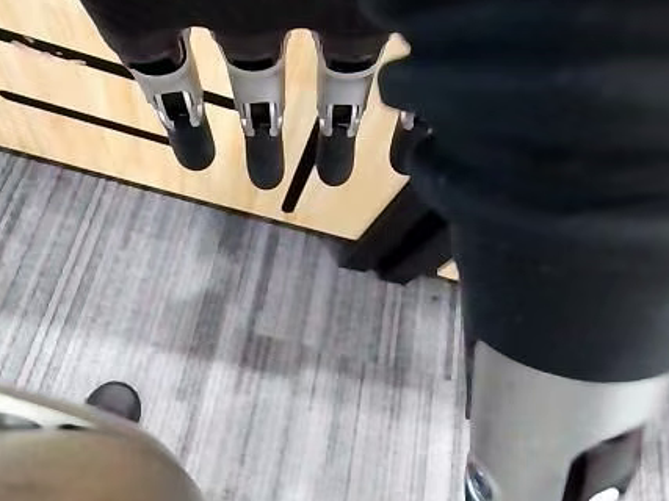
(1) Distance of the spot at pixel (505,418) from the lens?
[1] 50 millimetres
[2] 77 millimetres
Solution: 2
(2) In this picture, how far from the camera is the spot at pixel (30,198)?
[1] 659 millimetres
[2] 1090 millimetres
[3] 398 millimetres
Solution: 1
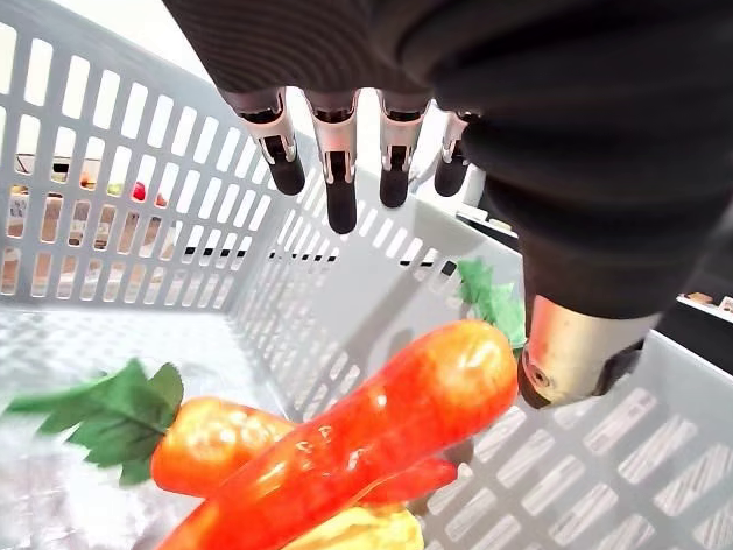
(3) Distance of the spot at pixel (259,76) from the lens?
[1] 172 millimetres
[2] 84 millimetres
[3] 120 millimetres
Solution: 2
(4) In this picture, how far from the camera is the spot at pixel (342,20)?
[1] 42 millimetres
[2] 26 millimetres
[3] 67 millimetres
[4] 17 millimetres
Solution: 3
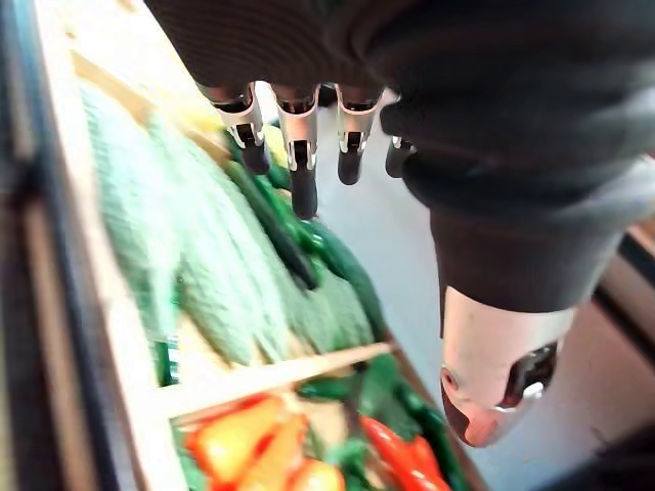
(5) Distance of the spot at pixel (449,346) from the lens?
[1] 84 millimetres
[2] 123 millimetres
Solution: 1
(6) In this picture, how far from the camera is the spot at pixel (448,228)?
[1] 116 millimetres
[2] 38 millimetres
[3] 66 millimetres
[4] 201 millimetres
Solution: 3
